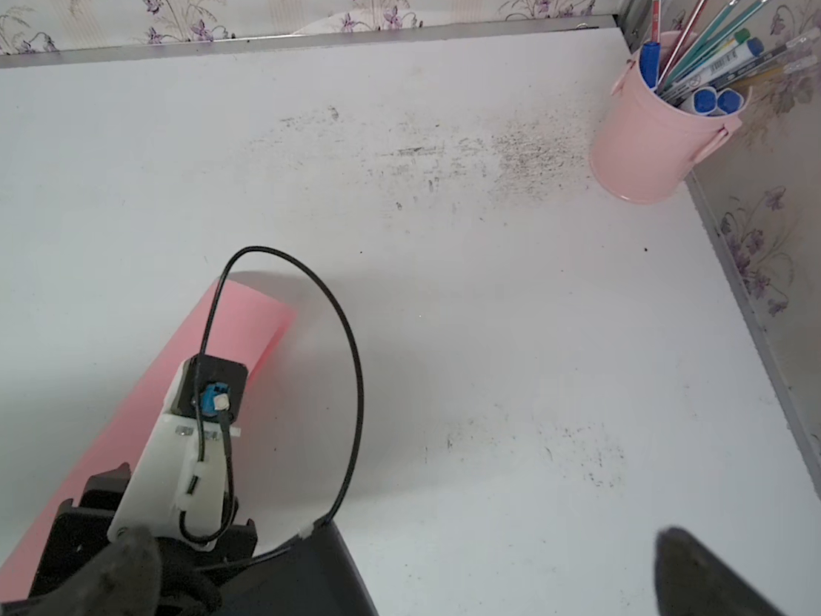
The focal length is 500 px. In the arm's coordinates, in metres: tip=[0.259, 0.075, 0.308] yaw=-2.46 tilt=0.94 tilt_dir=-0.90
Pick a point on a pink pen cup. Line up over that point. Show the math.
Pink pen cup: at (652, 145)
Spot straight below the gripper: (389, 549)
Gap right in the picture ~ 0.229 m
Gap up in the picture ~ 0.301 m
Picture right, in the arm's axes = (cos(yaw), sin(yaw)) = (cos(-2.46), sin(-2.46)) = (-0.777, -0.630)
Picture up, in the arm's axes = (-sin(yaw), cos(yaw)) = (0.630, -0.777)
Move = gap right * picture right + gap up * picture up = 0.229 * (-0.777, -0.630) + 0.301 * (0.630, -0.777) = (0.012, -0.378) m
Goal = tip + move = (0.259, 0.075) + (0.012, -0.378) = (0.271, -0.303) m
Length of the move = sqrt(0.012**2 + (-0.378)**2) = 0.378 m
Lined up before the move (within 0.02 m)? 0.378 >= 0.02, so no
